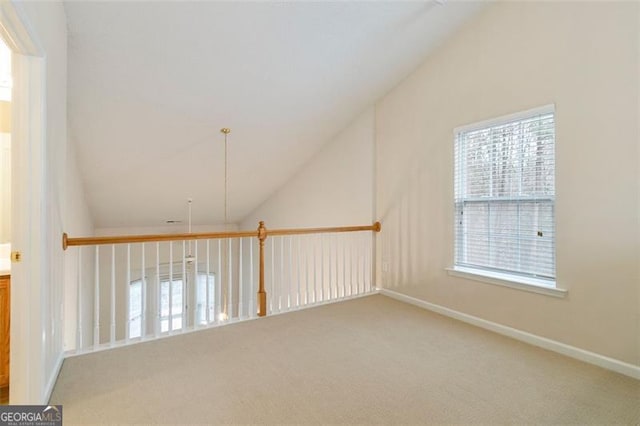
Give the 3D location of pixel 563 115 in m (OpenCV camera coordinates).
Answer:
(1.87, -0.75, 2.51)

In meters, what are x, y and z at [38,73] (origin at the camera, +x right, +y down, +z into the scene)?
(-1.47, -0.73, 1.71)

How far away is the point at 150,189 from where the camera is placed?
517 centimetres

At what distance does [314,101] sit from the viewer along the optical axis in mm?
3928

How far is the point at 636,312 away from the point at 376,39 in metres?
2.98

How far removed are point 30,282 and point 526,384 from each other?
292 centimetres

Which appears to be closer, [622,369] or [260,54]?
[622,369]

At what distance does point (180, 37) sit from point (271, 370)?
2.72 m

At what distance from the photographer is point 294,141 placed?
4754 millimetres

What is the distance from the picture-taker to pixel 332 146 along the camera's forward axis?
4.97 metres

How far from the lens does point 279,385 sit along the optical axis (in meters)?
2.08

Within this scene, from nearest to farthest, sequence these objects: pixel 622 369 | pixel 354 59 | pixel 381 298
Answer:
pixel 622 369
pixel 354 59
pixel 381 298

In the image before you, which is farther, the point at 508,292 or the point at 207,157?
the point at 207,157

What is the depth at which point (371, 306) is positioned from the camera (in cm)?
372

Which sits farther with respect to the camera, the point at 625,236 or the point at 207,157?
the point at 207,157

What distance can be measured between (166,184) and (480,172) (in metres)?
4.40

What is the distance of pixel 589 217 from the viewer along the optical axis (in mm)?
2398

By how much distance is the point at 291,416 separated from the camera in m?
1.78

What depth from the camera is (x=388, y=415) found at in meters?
1.78

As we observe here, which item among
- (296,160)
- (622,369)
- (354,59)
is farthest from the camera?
(296,160)

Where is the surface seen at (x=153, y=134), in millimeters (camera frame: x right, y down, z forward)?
(-1974, -931, 3885)

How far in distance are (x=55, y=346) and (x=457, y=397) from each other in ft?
8.51

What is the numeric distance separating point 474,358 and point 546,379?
0.45 meters
